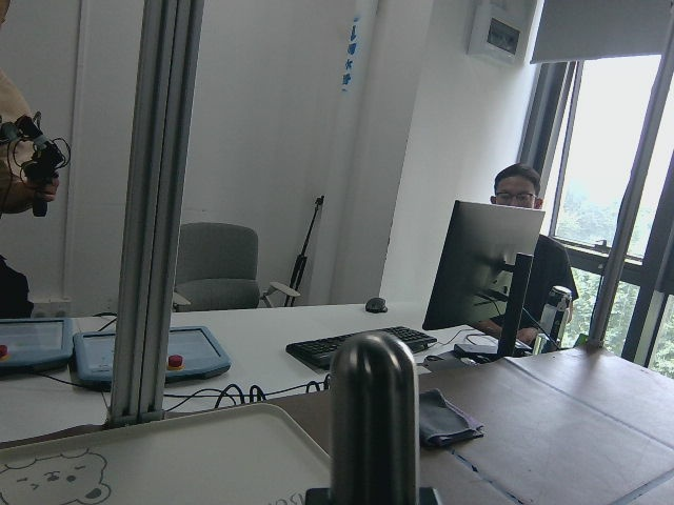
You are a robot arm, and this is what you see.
1. Length of the straight line joining the point at x=155, y=314 and the point at x=153, y=206?
1: 0.141 m
2: 0.070 m
1
2. what is distance of the point at x=153, y=206 to the camera
1: 0.412 m
2: 0.589 m
2
3. Which of the point at x=515, y=332 and the point at x=155, y=314 is at the greater distance from the camera?
1: the point at x=155, y=314
2: the point at x=515, y=332
2
4. Which has the lower depth value, the point at x=144, y=76 or the point at x=378, y=428?
1: the point at x=378, y=428
2: the point at x=144, y=76
1
5. camera to the point at x=322, y=429 distance pls
1: 1.988 m
2: 1.204 m
3: 0.442 m
4: 0.729 m
4
6. Give me the range from the camera to the point at x=432, y=120.
1: 2.498 m
2: 4.719 m
1
